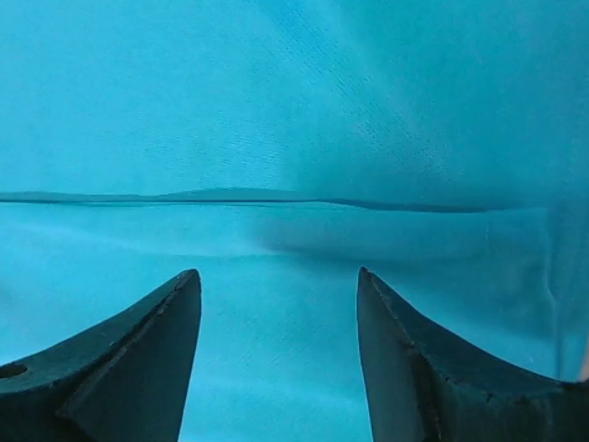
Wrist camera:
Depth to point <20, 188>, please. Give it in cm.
~21.3 cm.
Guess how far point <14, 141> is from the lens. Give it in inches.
~8.1 in.
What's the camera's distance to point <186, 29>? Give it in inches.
~6.8 in.
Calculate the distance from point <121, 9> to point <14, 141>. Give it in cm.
~7.6 cm.
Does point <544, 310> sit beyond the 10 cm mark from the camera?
Yep.
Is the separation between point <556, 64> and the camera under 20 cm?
Yep.
